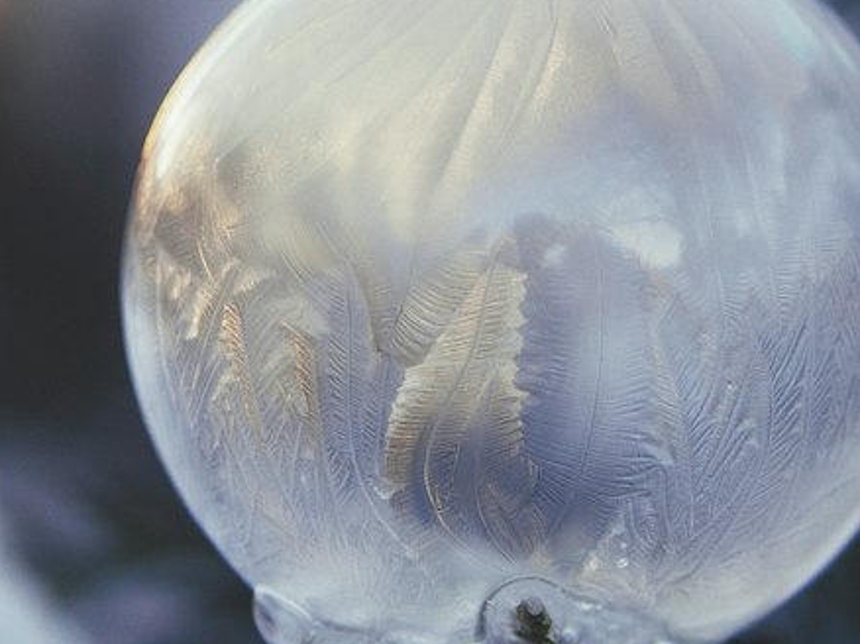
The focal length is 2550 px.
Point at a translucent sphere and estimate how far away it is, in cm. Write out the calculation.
Location: (525, 293)
Edge pixels: (242, 568), (831, 18)
Span in pixels = √((831 − 242)² + (568 − 18)²) = 806 px
Physical span ≈ 3.9 cm
Depth = focal length × physical span ÷ span in pixels = 2550 × 3.9 ÷ 806 = 12.3 cm
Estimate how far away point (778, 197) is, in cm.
12.3
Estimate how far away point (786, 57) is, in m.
0.127
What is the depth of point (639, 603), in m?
0.124
